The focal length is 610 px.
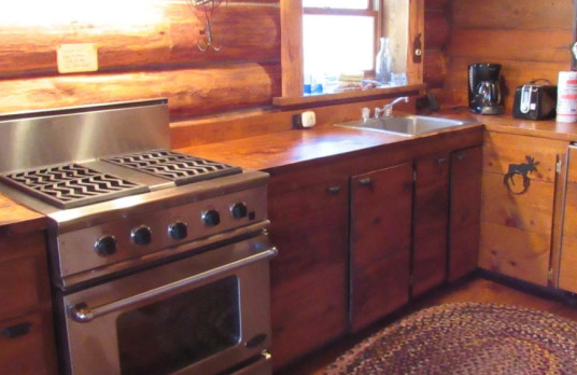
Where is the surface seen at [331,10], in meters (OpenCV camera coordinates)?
(0.23, -0.95, 3.22)

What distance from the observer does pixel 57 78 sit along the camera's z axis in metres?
2.20

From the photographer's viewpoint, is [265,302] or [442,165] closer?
[265,302]

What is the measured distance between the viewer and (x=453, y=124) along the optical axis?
308 cm

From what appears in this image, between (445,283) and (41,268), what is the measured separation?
2070 mm

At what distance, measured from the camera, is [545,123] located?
9.90 feet

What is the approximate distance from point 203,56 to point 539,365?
186 centimetres

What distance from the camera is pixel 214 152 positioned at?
7.98ft

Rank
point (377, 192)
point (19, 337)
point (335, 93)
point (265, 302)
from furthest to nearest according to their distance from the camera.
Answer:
point (335, 93), point (377, 192), point (265, 302), point (19, 337)

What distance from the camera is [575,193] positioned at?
9.10 ft

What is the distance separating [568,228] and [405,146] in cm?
93

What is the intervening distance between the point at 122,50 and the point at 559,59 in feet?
7.70

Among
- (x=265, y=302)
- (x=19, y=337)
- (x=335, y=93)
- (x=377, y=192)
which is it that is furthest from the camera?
(x=335, y=93)

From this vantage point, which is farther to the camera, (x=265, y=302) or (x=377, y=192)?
(x=377, y=192)

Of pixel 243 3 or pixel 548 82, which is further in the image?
pixel 548 82

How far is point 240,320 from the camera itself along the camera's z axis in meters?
2.08

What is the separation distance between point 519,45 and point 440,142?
1.06m

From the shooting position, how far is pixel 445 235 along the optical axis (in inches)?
118

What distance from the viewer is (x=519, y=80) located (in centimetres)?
346

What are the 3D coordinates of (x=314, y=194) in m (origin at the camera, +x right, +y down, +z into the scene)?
(0.10, 0.03, 2.31)

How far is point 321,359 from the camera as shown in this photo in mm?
2529

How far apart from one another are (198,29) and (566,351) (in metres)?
2.03

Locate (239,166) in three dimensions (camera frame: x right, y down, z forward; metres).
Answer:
(-0.17, -0.07, 2.12)
